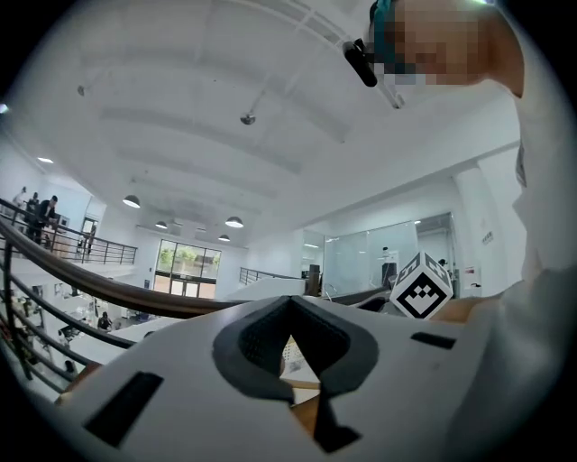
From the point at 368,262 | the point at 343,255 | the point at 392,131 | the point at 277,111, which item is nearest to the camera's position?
the point at 392,131

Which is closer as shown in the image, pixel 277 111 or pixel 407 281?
pixel 407 281

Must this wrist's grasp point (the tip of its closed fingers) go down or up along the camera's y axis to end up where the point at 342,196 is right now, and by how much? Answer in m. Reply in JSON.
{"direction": "up", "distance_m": 0.631}

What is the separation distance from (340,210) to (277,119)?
6.770ft

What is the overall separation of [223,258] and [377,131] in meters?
7.181

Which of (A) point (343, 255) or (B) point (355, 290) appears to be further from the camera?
(A) point (343, 255)

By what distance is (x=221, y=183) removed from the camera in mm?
3921

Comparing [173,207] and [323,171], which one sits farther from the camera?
[173,207]

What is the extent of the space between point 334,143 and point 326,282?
150.38 inches

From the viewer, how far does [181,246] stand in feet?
18.975

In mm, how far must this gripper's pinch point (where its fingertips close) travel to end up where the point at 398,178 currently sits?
2005

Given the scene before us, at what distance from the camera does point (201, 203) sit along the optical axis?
493.4 cm

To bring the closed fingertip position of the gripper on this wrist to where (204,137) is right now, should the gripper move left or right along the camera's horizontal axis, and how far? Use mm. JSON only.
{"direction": "left", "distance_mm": 1895}

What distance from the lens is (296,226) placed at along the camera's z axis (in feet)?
10.810

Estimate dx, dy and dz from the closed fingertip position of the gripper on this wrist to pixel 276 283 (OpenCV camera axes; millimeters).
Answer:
(-205, 854, 2101)

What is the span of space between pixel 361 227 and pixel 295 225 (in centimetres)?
202.8

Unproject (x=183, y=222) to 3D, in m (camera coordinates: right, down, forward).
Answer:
(-4.645, -0.349, 5.191)

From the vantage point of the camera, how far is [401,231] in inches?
107.19

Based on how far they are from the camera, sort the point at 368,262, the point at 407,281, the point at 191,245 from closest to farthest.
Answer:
the point at 407,281 < the point at 368,262 < the point at 191,245

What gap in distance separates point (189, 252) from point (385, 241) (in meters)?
7.929

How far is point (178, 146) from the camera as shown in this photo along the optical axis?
8.402 feet

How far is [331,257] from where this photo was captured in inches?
170.48

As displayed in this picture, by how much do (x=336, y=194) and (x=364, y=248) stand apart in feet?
6.972

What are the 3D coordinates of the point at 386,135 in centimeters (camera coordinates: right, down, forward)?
(147.8, -142.3, 153.7)

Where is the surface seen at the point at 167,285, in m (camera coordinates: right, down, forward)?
(-6.045, 2.777, 5.216)

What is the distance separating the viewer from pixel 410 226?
2.545 m

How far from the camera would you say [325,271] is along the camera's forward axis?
4.126 m
